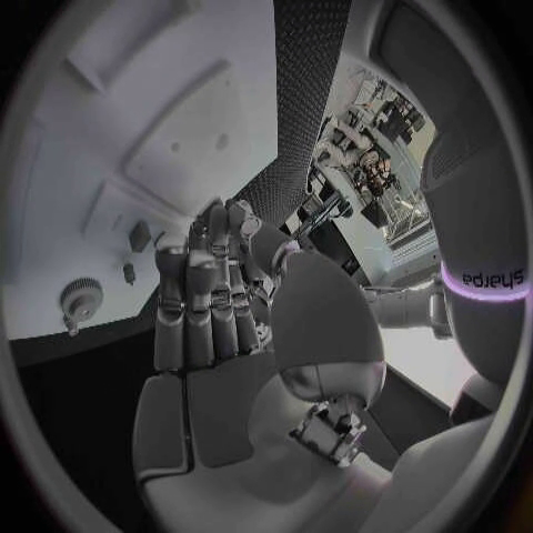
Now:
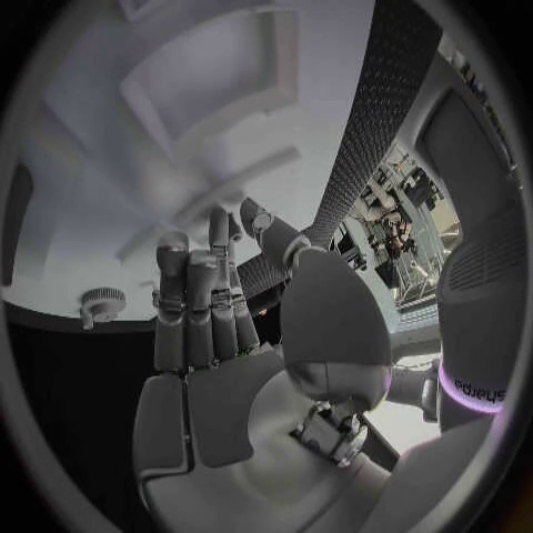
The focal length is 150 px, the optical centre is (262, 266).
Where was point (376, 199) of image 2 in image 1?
[351, 142]
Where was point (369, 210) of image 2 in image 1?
[345, 155]
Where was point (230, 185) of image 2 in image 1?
[169, 116]
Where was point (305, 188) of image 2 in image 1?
[253, 108]
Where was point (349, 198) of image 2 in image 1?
[310, 123]
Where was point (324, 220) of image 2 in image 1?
[290, 153]
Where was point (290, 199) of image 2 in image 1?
[239, 123]
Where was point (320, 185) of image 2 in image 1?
[269, 105]
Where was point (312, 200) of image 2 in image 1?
[266, 124]
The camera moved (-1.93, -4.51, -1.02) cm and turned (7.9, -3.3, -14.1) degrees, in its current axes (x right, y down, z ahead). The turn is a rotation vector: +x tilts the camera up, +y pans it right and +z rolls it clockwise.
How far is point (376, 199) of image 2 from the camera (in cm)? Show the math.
In image 1: (351, 142)
Lens distortion: too large to triangulate
Depth ≈ 194.7 cm
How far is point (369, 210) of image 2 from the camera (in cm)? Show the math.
In image 1: (345, 155)
Lens distortion: too large to triangulate
Depth ≈ 200.3 cm
